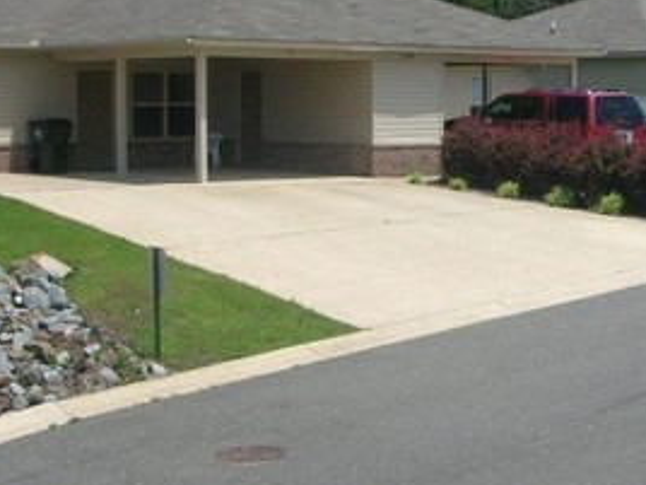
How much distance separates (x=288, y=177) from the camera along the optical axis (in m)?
29.4

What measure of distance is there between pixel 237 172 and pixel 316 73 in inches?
105

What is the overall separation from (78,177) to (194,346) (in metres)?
14.6

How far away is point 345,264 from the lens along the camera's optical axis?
19.6 m

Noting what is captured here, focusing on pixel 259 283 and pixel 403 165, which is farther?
pixel 403 165

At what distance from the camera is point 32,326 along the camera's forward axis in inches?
618

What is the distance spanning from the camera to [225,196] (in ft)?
84.0

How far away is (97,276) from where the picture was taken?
17965 mm

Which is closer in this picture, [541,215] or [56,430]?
[56,430]

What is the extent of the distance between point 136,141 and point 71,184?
4678 millimetres

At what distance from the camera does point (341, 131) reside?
29.9 m

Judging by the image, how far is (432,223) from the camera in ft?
76.0

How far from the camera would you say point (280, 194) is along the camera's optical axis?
85.8 feet

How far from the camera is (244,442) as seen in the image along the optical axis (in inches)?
451

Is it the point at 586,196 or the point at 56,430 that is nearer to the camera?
the point at 56,430

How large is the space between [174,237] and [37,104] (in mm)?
10679

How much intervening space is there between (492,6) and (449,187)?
4937 cm

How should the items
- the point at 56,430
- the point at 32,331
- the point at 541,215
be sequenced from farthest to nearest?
the point at 541,215 > the point at 32,331 > the point at 56,430

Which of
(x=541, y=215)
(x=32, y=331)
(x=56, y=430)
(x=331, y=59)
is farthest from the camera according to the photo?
(x=331, y=59)

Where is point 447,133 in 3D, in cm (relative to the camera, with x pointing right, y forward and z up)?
(248, 2892, 217)

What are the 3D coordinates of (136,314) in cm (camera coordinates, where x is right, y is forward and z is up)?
(-203, 1624, -78)

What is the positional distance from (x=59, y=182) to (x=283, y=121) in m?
5.61

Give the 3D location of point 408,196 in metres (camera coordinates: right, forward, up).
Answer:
(1.56, 26.40, 0.83)
